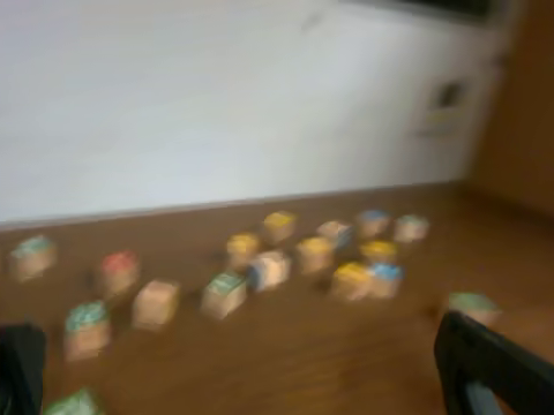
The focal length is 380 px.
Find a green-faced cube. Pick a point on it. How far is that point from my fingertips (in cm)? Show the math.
Where the fingertips would meet: at (224, 341), depth ≈ 9.5 cm
Green-faced cube: at (223, 297), depth ≈ 41.6 cm
Forward = object depth - fingertip depth = 41.6 - 9.5 = 32.1 cm
Right of the fingertips ≈ -0.5 cm
Down from the fingertips ≈ 6.5 cm
Distance = √(forward² + right² + down²) = √(32.1² + (-0.5)² + 6.5²) = 32.8 cm
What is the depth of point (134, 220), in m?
0.62
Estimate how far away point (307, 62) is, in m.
0.69
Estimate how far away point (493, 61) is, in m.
0.93
